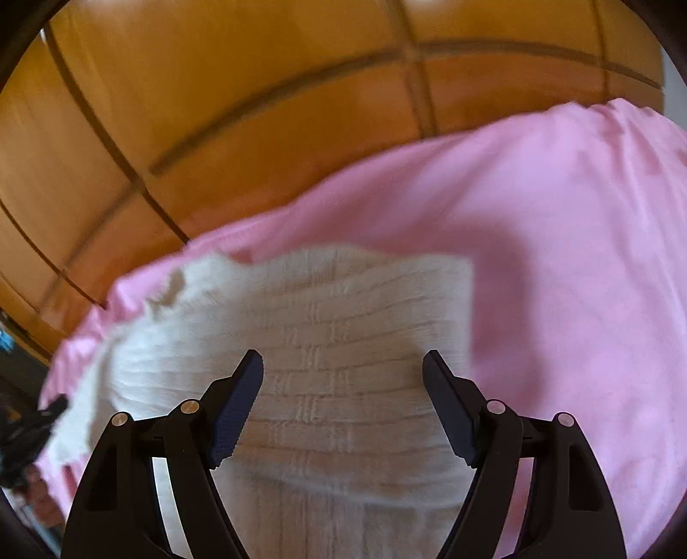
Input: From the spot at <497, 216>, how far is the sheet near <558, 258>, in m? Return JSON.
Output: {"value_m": 0.061}
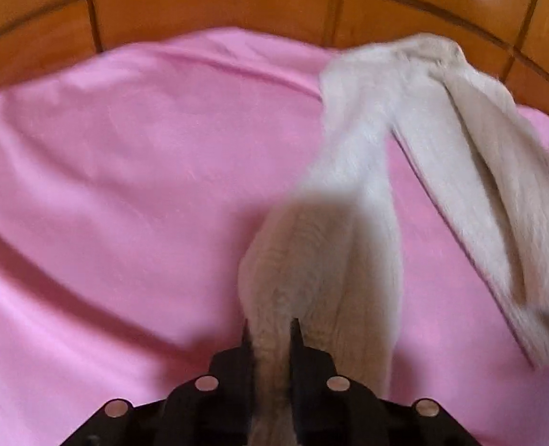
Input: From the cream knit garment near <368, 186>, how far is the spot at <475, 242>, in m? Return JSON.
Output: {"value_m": 0.090}
